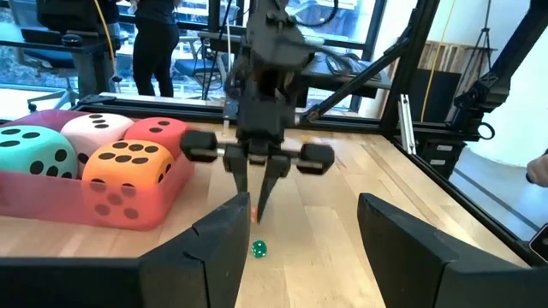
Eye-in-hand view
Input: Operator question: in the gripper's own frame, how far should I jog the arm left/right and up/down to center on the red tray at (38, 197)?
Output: The alignment correction needed for the red tray at (38, 197) in the gripper's frame is 27.6 cm to the left and 9.1 cm down.
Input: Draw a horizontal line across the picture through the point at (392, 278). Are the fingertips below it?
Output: No.
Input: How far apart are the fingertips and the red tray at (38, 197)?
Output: approx 33.8 cm
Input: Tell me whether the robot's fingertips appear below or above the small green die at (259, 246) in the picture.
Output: In the picture, the robot's fingertips are above the small green die at (259, 246).
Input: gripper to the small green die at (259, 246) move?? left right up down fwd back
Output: I'd say 3.0 cm to the left, 15.6 cm down and 17.3 cm forward.
